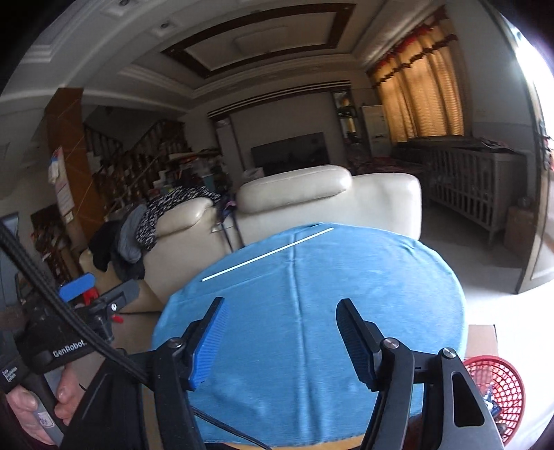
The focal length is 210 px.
**Question:** The spot at pixel (230, 413) further away than the spot at pixel (258, 203)?
**Answer:** No

**Question:** What depth does the camera see the spot at pixel (169, 128) at? (Unit: cm) No need to be exact.
**Answer:** 368

**Question:** how about the spot at pixel (358, 405), is it farther than 11cm from the camera
**Answer:** Yes

**Question:** Let me know the depth of the spot at pixel (335, 183). (Unit: cm) No need to be exact.
**Answer:** 86

